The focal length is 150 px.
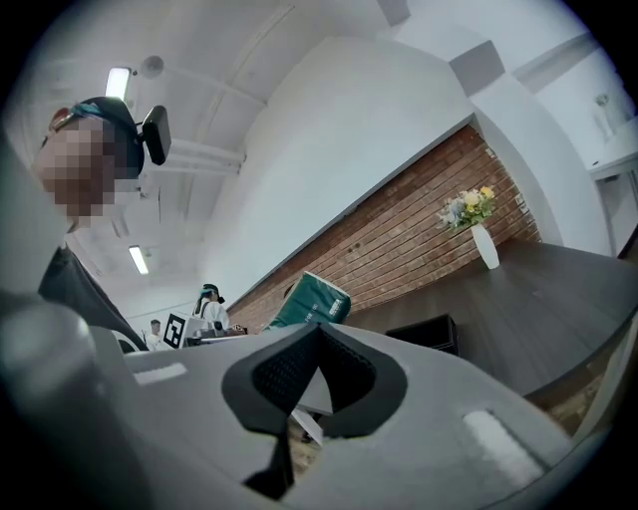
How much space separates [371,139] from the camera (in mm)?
725

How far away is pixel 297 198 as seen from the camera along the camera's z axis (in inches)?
43.35

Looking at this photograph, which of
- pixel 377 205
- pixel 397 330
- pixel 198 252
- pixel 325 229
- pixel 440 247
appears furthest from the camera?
pixel 198 252

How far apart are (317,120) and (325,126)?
0.110 metres

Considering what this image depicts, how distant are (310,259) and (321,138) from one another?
0.938 metres

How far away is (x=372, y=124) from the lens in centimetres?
69.7

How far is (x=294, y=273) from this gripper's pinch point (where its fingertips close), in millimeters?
1339

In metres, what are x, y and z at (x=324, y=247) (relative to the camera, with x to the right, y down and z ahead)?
(0.036, -0.044, 1.176)

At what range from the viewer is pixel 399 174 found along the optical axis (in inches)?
30.94

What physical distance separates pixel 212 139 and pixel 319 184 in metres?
1.613

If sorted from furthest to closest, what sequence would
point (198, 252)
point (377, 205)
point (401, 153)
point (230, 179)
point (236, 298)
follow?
1. point (198, 252)
2. point (236, 298)
3. point (230, 179)
4. point (377, 205)
5. point (401, 153)

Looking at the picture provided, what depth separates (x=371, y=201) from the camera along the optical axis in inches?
36.07

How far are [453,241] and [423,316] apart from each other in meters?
0.473

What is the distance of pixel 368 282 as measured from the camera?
39.62 inches

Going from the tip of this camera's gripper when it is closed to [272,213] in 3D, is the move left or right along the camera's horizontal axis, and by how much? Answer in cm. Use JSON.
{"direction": "left", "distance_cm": 41.6}

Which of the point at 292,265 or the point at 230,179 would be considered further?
the point at 230,179

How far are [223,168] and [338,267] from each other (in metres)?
1.730

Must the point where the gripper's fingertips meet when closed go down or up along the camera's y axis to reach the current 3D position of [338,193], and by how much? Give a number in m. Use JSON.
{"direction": "up", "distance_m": 0.428}

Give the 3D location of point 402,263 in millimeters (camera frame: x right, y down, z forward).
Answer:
(509, 64, 859)

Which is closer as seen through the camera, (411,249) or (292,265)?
(411,249)

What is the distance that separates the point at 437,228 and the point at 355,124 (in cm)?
80.1

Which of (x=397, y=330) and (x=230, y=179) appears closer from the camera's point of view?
(x=397, y=330)

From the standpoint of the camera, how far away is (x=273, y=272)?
1600 millimetres

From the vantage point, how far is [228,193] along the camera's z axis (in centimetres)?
178.5

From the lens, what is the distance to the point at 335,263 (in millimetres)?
1142

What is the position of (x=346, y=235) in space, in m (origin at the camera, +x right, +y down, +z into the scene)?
(0.189, -0.125, 1.055)

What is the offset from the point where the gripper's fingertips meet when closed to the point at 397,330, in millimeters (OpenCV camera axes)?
(241, 181, 290)
